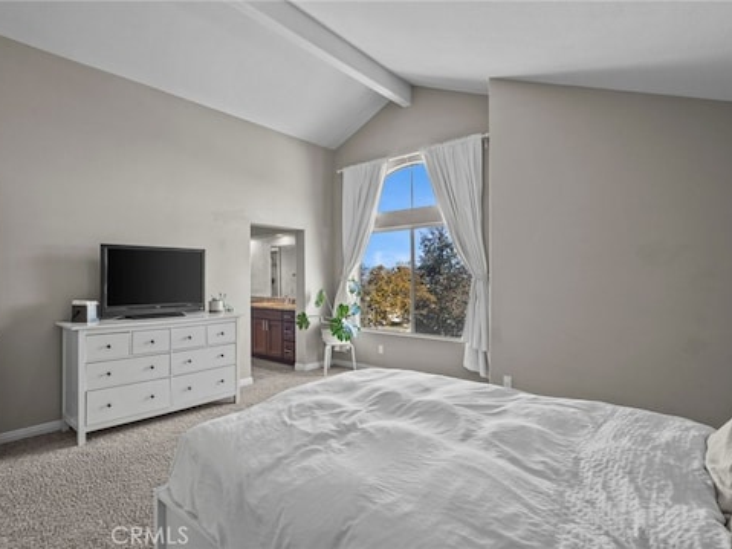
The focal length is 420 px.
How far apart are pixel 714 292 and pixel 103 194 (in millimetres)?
4809

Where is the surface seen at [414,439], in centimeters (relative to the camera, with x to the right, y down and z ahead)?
(17, 59, 152)

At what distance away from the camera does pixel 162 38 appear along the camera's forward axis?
3509 millimetres

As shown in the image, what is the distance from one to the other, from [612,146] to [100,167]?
4250 mm

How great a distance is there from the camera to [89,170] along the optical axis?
3.47 meters

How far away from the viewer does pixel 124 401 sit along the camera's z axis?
321 centimetres

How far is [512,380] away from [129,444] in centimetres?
317

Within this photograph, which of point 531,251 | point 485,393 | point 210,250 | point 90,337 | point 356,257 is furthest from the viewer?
point 356,257

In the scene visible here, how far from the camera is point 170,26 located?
3.42m

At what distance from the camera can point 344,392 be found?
2137 millimetres

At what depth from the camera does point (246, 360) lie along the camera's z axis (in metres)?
4.80

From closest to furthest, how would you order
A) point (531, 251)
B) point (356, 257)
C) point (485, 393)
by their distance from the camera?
point (485, 393) < point (531, 251) < point (356, 257)

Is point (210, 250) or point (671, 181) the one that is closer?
point (671, 181)

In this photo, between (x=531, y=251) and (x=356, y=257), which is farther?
(x=356, y=257)

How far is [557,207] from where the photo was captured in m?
3.61

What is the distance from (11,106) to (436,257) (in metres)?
4.38

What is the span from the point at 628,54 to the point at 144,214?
3996 millimetres

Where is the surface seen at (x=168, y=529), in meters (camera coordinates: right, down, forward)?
(-0.79, 1.02, 1.60)

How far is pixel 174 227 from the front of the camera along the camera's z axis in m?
4.11

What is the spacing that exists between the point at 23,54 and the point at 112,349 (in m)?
2.47

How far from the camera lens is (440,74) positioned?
14.1ft

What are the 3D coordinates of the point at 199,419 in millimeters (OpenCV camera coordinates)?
(-1486, 1287, 3567)

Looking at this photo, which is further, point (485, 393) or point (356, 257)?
point (356, 257)
